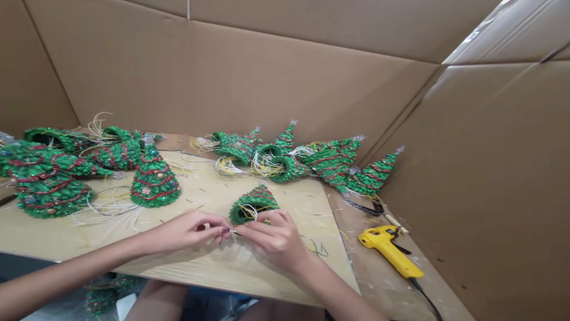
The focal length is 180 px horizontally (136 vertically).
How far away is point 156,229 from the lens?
19.9 centimetres

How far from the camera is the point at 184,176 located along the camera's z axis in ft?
1.461

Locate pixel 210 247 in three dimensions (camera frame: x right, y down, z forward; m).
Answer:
(-0.129, 0.204, 0.288)

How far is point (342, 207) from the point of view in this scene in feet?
1.743

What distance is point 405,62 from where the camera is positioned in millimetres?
640

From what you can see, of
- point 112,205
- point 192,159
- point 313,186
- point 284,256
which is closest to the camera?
point 284,256

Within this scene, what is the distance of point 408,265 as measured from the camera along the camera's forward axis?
0.376 metres

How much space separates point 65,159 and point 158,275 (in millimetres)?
365

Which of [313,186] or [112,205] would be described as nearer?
[112,205]

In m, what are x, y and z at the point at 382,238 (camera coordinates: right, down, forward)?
(0.196, 0.216, 0.420)

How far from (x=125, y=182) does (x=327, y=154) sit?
0.555 meters

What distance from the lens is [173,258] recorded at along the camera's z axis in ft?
0.818

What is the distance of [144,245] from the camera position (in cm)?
18.0

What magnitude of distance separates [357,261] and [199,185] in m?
0.399

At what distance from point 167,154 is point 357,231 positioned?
58.8cm

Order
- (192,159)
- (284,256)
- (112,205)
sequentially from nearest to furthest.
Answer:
(284,256)
(112,205)
(192,159)

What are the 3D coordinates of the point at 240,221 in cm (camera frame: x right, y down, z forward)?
(-8.5, 15.8, 33.9)

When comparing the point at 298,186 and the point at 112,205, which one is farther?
the point at 298,186

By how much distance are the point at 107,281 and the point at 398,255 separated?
1153 millimetres

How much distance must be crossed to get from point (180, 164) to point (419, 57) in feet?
2.502

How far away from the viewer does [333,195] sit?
0.581 m

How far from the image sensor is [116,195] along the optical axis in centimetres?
31.5

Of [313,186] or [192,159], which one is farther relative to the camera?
[313,186]
